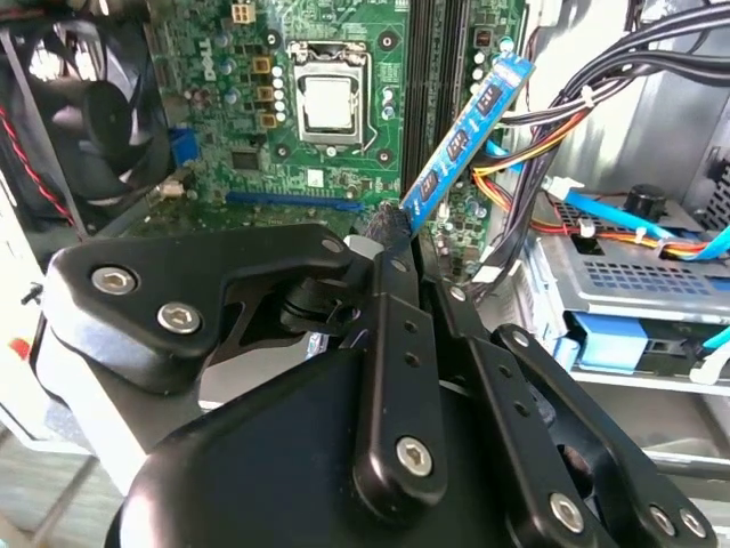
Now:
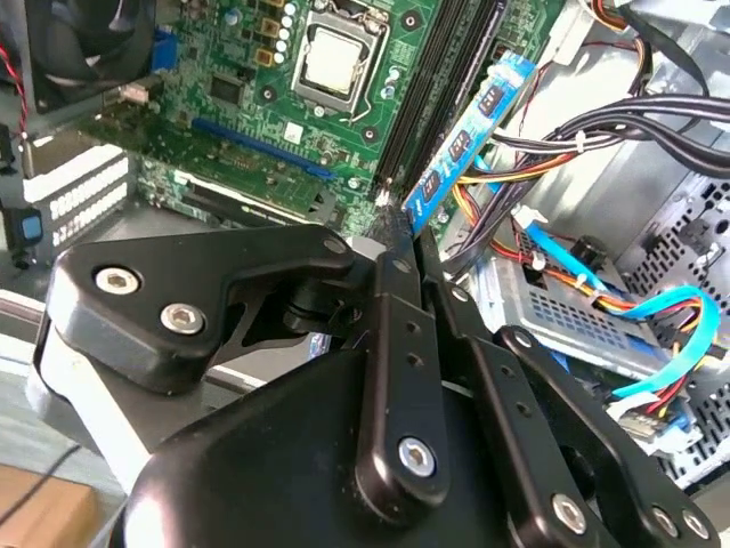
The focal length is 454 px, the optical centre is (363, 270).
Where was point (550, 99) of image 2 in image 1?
[550, 64]
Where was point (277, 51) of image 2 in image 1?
[278, 111]
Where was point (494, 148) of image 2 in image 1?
[509, 130]
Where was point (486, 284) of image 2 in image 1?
[537, 267]
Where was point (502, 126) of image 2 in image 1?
[510, 109]
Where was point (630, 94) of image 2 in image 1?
[627, 30]
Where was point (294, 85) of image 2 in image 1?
[302, 135]
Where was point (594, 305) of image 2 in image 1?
[663, 256]
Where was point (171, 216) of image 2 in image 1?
hidden
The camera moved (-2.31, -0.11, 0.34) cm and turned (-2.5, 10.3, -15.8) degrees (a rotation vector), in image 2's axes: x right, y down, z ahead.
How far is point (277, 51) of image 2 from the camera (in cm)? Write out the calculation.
Match in image 1: (278, 111)
Lens distortion: small
Corrected for the turn = (278, 111) rotated by (2.5, -10.3, 15.8) degrees = (242, 51)
Parallax in x = 242 - 277 = -35 px
Pixels from centre = 242 - 363 = -121 px
Depth = (focal length * move right - pixels from centre * move ahead) / parallax = (454 * (-2.31) - (-121) * 0.34) / (-35) = (-1048.74 - (-41.14)) / (-35) = -1007.6 / (-35) = 28.8 cm
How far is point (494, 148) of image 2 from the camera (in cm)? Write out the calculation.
Match in image 1: (509, 130)
Lens distortion: small
Corrected for the turn = (509, 130) rotated by (2.5, -10.3, 15.8) degrees = (459, 148)
Parallax in x = 459 - 494 = -35 px
Pixels from centre = 459 - 363 = 96 px
Depth = (focal length * move right - pixels from centre * move ahead) / parallax = (454 * (-2.31) - 96 * 0.34) / (-35) = (-1048.74 - 32.64) / (-35) = -1081.38 / (-35) = 30.9 cm
